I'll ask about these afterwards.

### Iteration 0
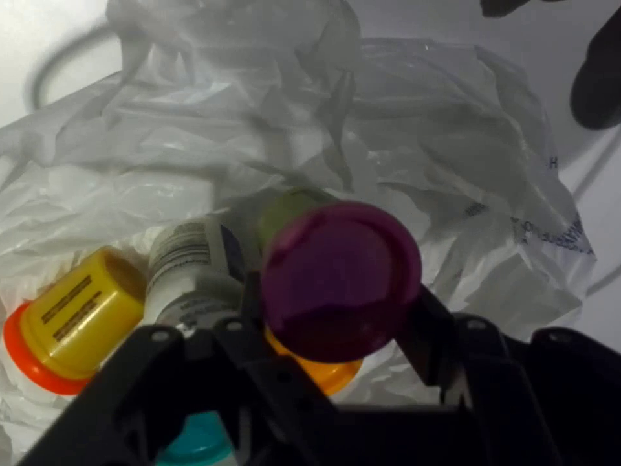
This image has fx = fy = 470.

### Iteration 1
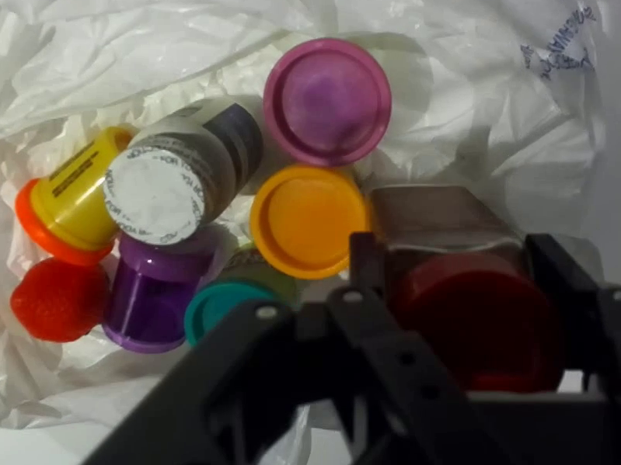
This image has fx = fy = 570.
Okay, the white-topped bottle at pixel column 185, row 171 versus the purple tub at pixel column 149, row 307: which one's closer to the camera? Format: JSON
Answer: {"answer": "white-topped bottle"}
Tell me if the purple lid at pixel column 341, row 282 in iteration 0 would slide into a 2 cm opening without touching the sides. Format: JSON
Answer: {"answer": false}
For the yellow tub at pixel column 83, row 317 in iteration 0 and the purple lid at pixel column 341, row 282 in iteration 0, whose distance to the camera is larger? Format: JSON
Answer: {"answer": "yellow tub"}
